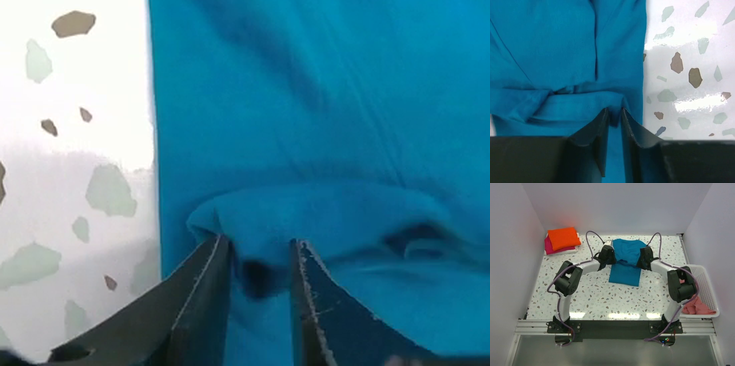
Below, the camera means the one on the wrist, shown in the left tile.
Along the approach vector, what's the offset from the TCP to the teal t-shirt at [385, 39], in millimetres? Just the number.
95
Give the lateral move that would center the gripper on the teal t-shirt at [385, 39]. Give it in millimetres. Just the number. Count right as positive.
48
